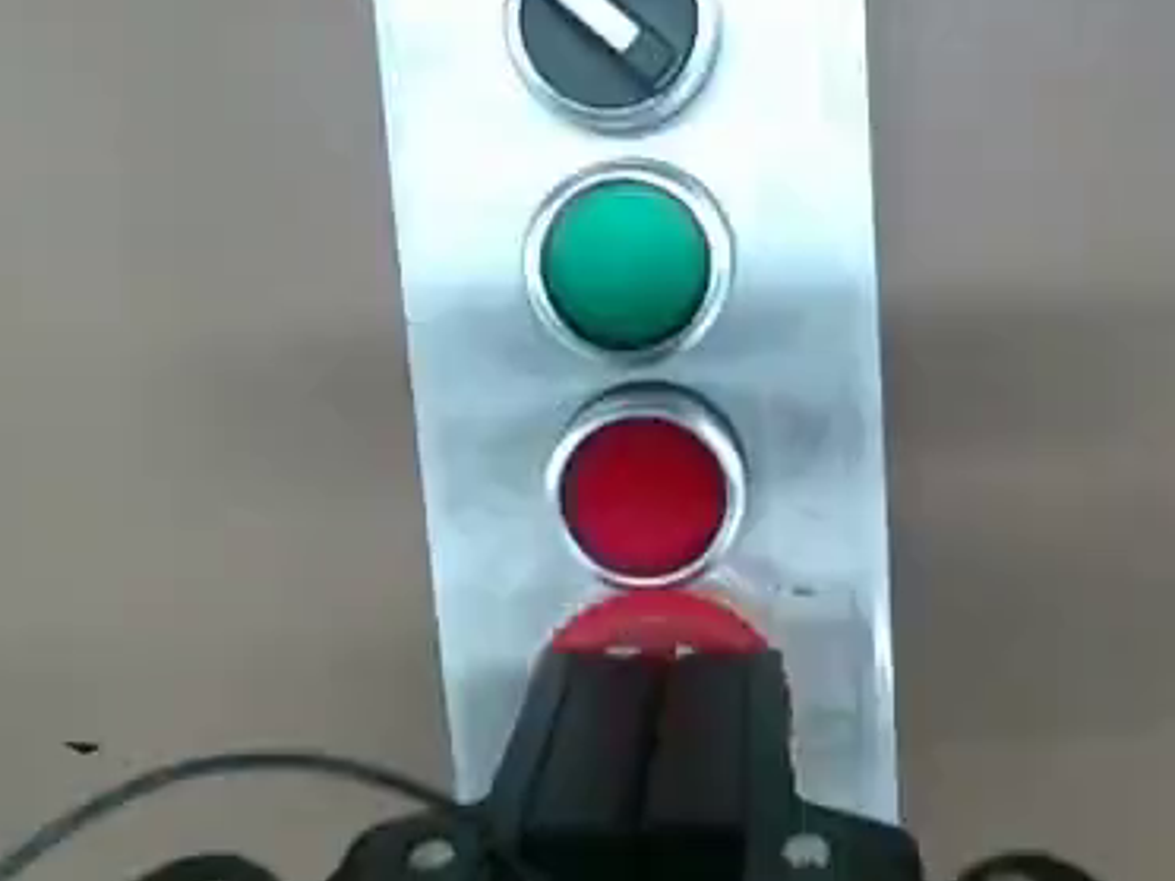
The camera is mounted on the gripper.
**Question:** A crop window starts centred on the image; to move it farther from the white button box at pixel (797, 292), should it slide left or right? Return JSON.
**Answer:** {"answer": "left"}

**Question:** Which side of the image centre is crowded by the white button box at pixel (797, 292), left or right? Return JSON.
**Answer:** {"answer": "right"}

